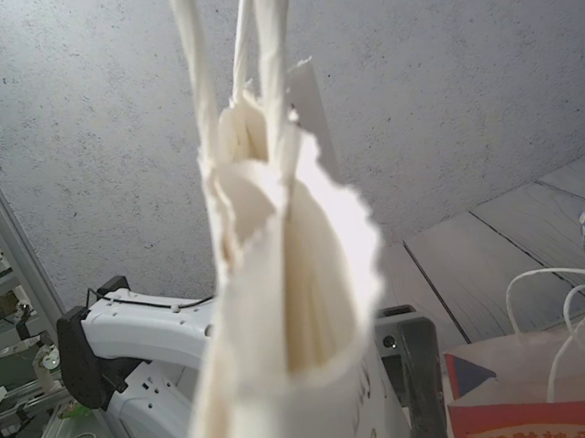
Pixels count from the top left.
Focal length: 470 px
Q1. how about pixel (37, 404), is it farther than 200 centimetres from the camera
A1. No.

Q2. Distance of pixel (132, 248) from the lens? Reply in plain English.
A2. Depth: 71.5 centimetres.

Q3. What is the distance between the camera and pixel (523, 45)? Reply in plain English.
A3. About 74.0 centimetres.

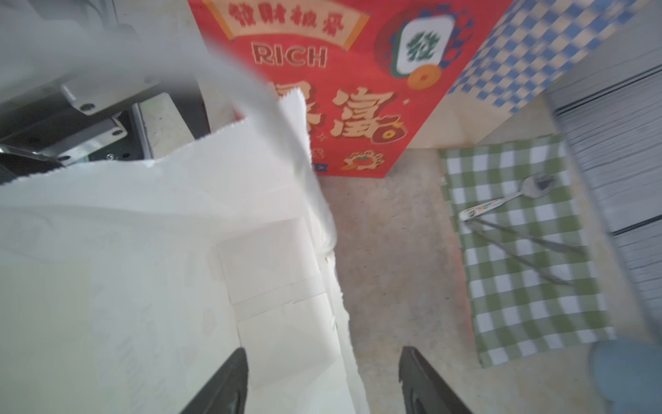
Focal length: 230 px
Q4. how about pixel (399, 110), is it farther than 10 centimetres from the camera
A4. Yes.

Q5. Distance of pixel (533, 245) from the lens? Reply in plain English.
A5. Depth: 37.4 centimetres.

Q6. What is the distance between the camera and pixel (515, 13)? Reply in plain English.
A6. About 21.5 centimetres.

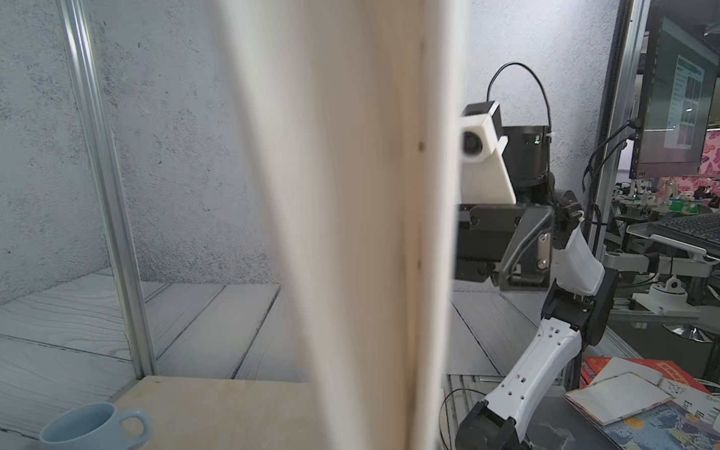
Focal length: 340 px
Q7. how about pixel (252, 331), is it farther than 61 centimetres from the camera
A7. Yes.

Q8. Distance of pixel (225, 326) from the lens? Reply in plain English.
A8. Depth: 80.9 centimetres.

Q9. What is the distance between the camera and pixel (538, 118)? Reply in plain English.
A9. About 63.2 centimetres.

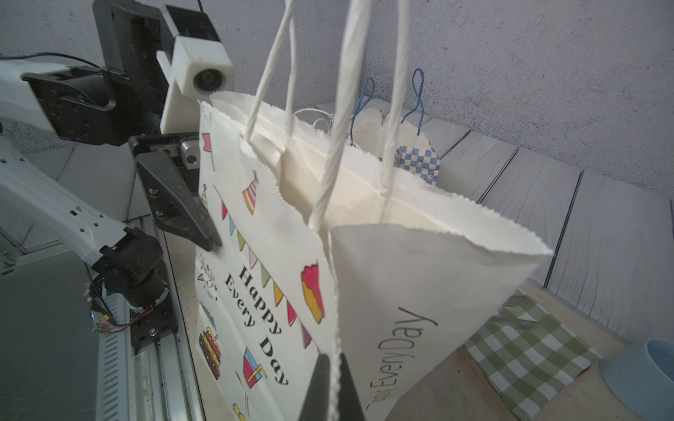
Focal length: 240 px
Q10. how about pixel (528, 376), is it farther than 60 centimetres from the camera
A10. No.

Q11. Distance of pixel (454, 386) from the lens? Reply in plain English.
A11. Depth: 37.9 centimetres.

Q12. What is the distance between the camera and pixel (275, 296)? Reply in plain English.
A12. About 13.6 centimetres.

